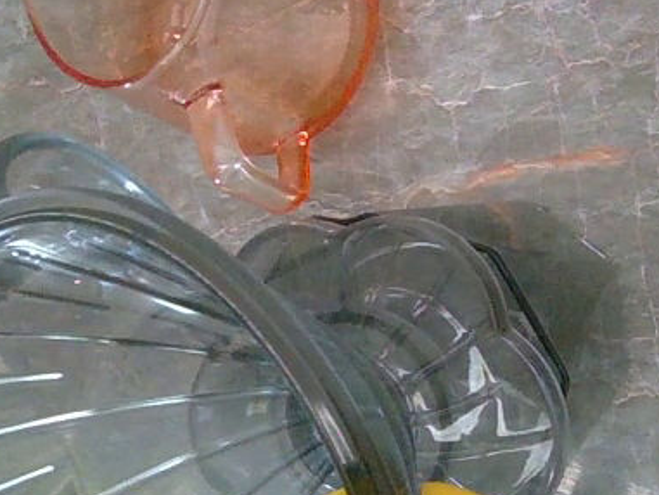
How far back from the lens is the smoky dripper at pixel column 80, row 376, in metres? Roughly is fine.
Depth: 0.14 m.
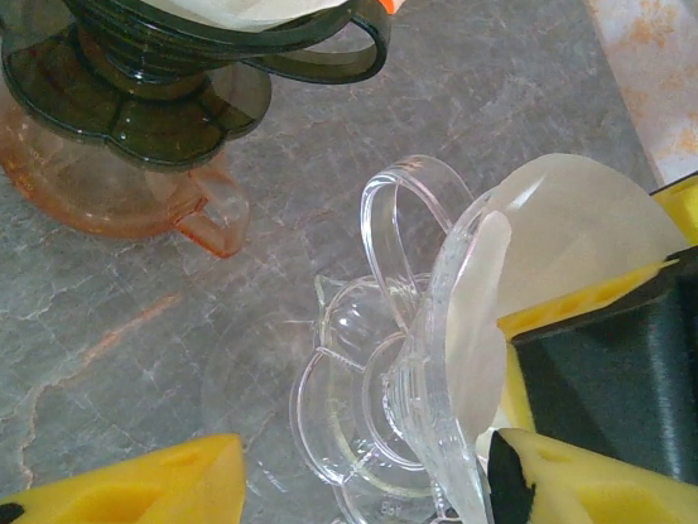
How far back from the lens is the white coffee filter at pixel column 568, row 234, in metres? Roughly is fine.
Depth: 0.13 m.
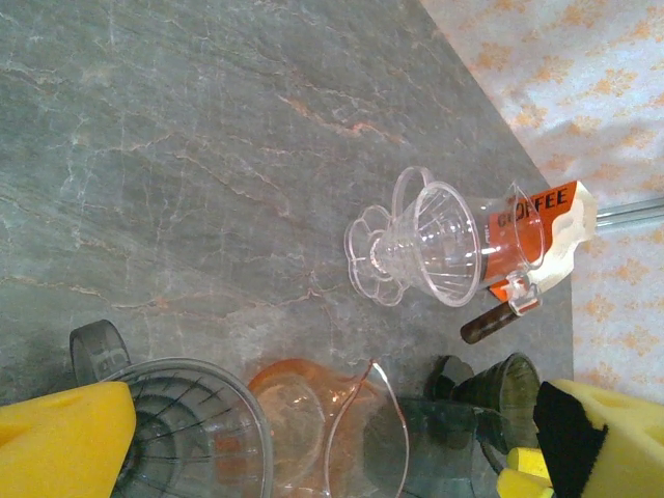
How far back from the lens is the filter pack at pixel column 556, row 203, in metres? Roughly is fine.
Depth: 0.52 m.
